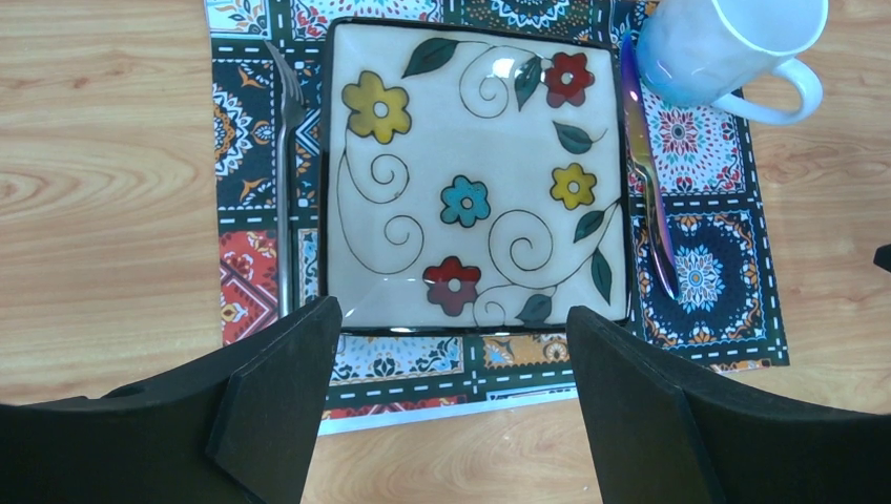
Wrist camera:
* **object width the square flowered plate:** 8 inches.
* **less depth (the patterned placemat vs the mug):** The mug.
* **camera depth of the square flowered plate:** 12 inches.
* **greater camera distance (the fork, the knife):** The knife.
